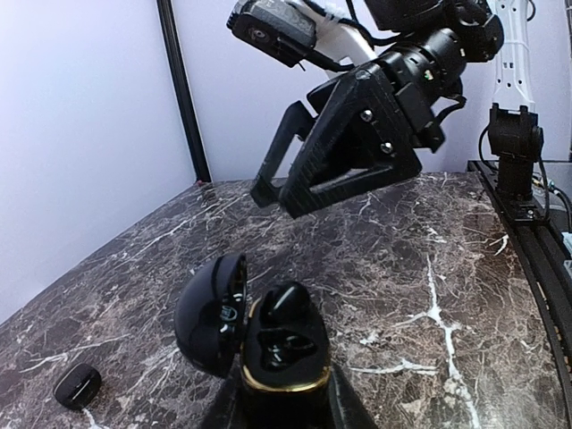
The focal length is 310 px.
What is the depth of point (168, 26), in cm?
71.6
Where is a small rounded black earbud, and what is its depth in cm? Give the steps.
Position in the image: (287, 301)
Edges: (261, 308), (309, 296)
Apparent size = √((309 − 261)² + (308 − 296)²) = 49 px
Actual size ≈ 1.5 cm
Distance = focal length × actual size ÷ apparent size = 310 × 1.5 ÷ 49 = 9.5 cm
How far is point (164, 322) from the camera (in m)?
0.319
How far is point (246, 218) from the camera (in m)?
0.544
